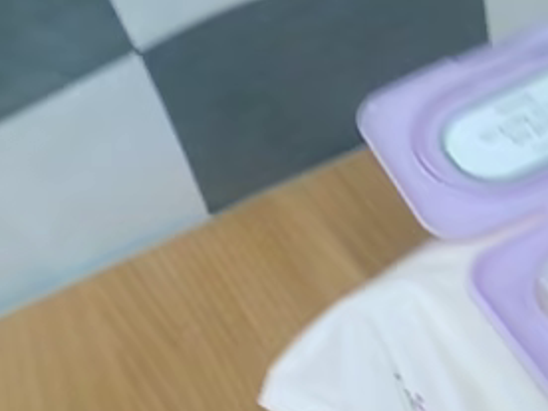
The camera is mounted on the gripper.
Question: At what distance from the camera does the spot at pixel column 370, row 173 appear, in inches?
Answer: Close to 14.7 inches.

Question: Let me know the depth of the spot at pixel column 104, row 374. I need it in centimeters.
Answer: Close to 32.8 centimeters.

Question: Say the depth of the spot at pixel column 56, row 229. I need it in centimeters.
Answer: Estimated at 34.7 centimeters.

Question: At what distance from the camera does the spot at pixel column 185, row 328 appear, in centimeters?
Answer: Roughly 33.4 centimeters.

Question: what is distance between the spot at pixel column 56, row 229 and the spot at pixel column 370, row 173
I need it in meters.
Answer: Straight line: 0.147 meters.

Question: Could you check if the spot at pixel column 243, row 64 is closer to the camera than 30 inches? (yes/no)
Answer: Yes.

